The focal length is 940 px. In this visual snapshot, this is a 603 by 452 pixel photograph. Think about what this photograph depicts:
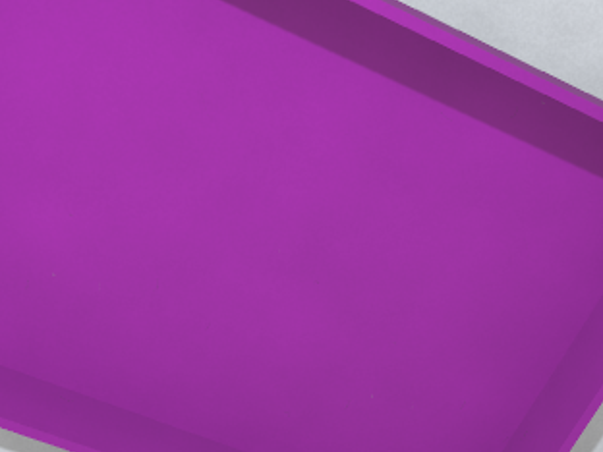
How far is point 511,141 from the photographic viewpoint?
0.201 meters

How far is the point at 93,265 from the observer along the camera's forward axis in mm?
203

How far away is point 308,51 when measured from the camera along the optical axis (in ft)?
0.620

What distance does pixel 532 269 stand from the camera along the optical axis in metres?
0.214

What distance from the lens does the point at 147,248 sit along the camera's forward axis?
7.97 inches

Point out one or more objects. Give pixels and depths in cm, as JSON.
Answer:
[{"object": "tray", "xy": [225, 209], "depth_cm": 20.1}]

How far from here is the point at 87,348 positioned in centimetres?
21.1
